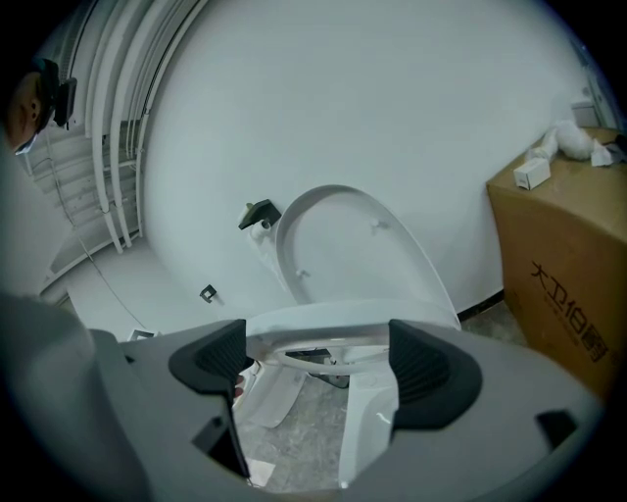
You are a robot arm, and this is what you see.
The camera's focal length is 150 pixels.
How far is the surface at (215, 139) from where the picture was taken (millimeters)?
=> 564
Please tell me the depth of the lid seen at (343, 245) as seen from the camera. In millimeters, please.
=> 377
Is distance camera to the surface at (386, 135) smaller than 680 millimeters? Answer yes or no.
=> Yes.
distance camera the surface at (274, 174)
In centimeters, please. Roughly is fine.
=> 56
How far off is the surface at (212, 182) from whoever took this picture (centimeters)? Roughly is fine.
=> 69
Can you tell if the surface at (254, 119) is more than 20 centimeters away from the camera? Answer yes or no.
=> Yes.
